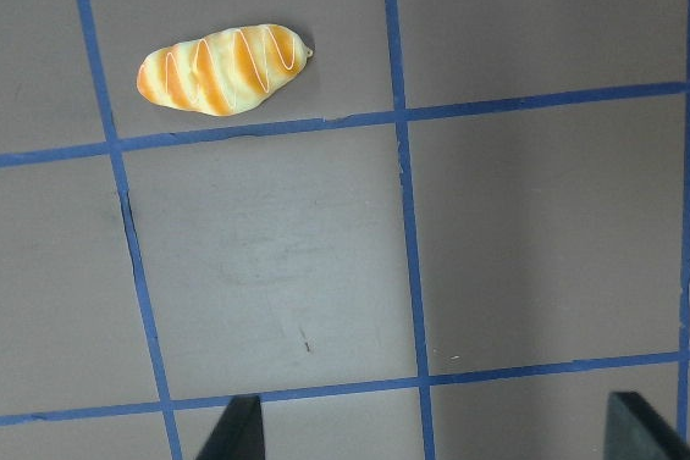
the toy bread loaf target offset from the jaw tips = Left by 14.8 cm / up by 12.4 cm / forward by 29.3 cm
